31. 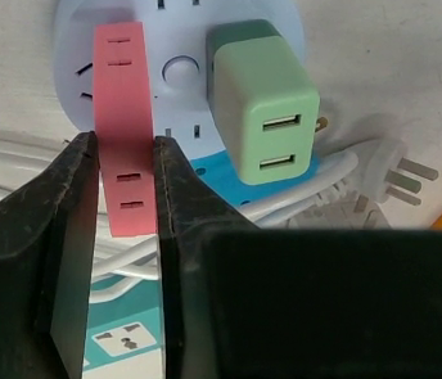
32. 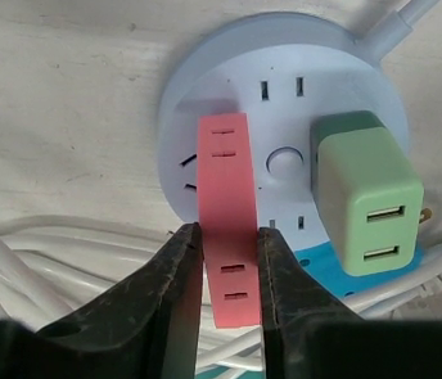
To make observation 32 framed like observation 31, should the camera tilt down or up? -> down
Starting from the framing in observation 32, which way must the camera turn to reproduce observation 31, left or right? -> right
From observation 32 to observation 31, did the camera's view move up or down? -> down
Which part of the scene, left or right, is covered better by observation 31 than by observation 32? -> right
